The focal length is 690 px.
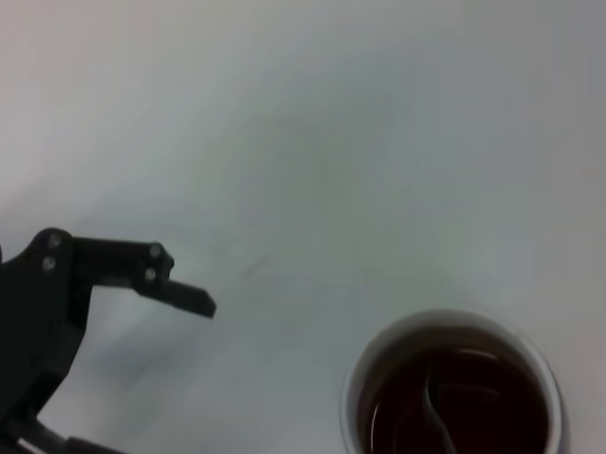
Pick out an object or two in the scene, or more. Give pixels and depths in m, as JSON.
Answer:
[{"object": "liquid", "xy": [500, 421], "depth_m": 0.315}]

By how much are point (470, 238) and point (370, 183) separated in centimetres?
6.6

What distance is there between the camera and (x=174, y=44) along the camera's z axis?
0.482 meters

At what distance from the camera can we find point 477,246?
0.365m

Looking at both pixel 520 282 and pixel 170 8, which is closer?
pixel 520 282

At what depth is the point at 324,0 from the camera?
46.4cm

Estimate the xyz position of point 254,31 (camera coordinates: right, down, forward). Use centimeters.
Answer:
(-3.2, -13.1, 46.8)

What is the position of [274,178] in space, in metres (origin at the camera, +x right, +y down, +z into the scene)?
(-0.017, -0.029, 0.415)

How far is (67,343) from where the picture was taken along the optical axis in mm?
262

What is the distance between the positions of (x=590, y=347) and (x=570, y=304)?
0.023 metres

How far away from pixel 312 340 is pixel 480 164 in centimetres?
13.4

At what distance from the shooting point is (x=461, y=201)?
1.241 ft

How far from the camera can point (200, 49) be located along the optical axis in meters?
0.474

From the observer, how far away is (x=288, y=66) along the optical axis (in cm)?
44.9

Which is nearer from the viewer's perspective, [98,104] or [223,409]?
[223,409]

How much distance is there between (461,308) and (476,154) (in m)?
0.110

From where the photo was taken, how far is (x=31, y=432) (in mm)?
252

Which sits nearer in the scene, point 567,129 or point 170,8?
point 567,129
